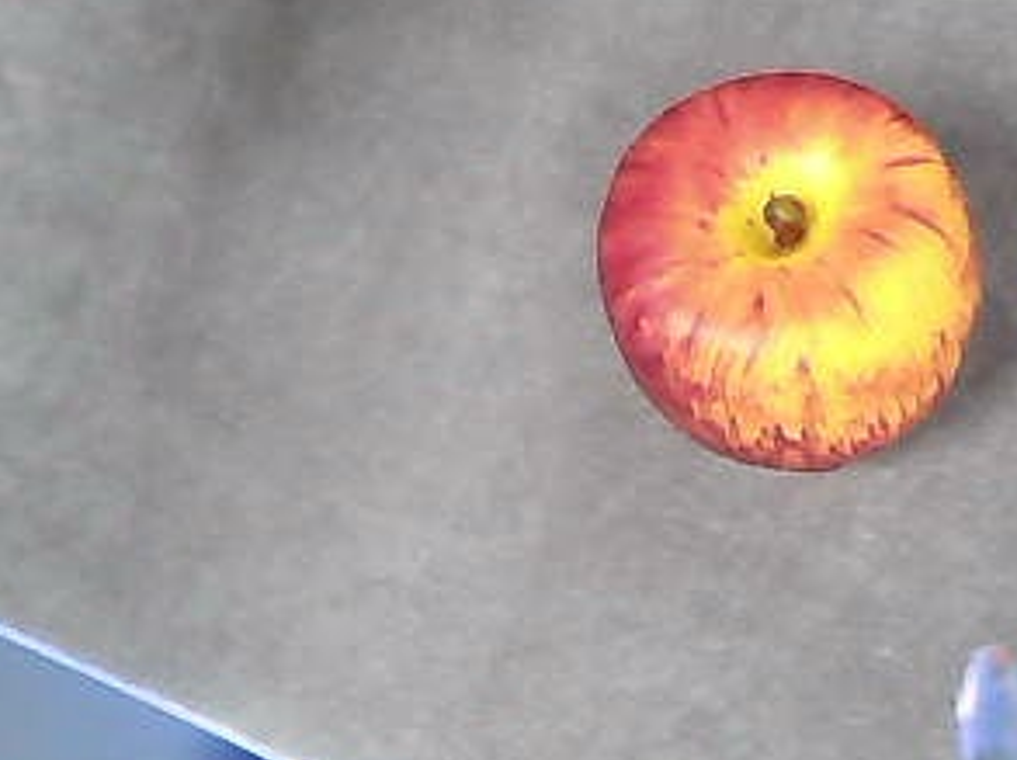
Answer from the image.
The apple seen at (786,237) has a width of 64 mm.
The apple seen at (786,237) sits 282 mm from the camera.
